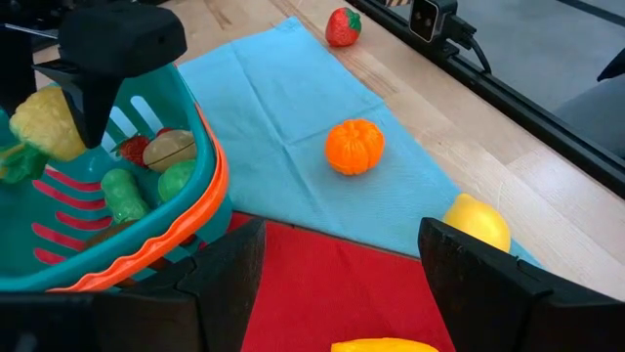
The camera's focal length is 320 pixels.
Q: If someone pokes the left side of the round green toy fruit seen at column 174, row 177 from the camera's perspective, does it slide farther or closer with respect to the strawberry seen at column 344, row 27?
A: Closer
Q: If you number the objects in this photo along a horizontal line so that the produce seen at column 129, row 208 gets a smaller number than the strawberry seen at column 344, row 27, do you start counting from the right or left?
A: Left
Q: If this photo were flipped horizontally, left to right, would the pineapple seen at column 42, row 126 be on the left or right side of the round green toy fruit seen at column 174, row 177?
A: Right
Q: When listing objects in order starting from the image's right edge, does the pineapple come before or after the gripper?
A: After
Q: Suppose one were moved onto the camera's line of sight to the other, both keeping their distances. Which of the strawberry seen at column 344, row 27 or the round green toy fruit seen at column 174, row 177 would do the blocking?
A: The round green toy fruit
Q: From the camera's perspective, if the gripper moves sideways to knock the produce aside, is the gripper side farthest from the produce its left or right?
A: Right
